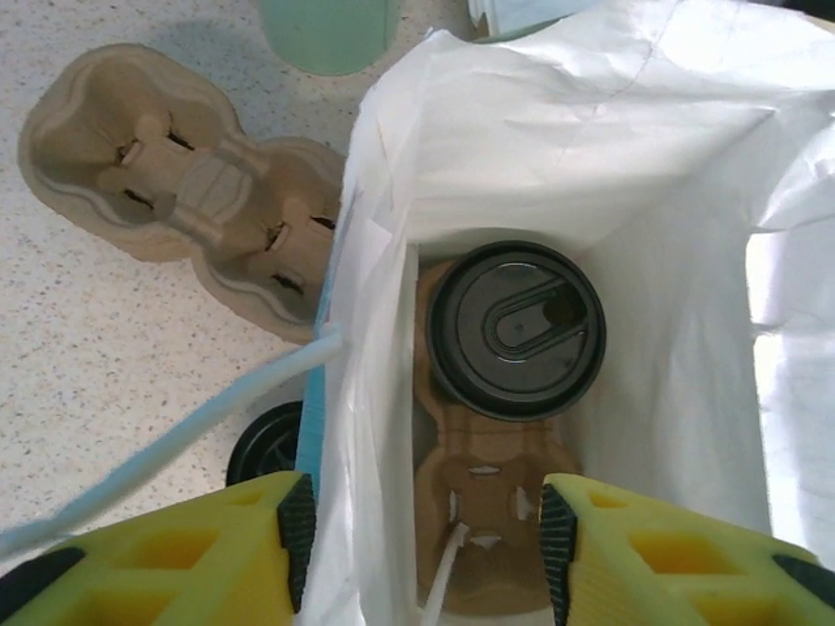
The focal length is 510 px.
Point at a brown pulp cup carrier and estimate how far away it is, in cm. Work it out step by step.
Pixel: (137, 150)
Edge pixels: (151, 260), (234, 110)
Size in the image = √((234 - 151)² + (260 - 110)²) = 171 px
Physical size ≈ 10.1 cm
Distance = focal length · physical size / size in the image = 510 · 10.1 / 171 = 30.1 cm
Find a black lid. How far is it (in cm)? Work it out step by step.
Pixel: (514, 316)
Edge pixels: (516, 241), (516, 420)
Size in the image = 420 - 241 = 179 px
Physical size ≈ 8.5 cm
Distance = focal length · physical size / size in the image = 510 · 8.5 / 179 = 24.2 cm
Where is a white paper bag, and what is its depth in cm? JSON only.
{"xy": [645, 137], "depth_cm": 17.6}
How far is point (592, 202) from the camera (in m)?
0.23
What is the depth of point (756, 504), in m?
0.15
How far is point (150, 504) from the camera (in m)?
0.33
